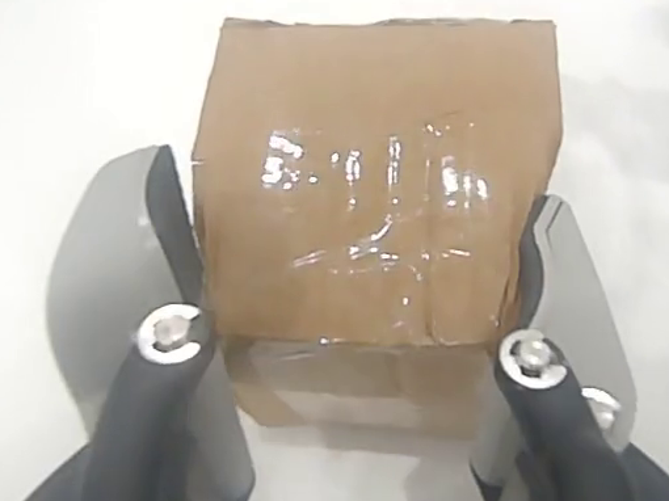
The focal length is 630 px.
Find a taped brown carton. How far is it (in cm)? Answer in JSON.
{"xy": [378, 100], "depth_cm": 13.8}
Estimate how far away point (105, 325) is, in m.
0.10
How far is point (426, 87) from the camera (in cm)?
14.0
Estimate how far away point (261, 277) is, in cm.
12.8
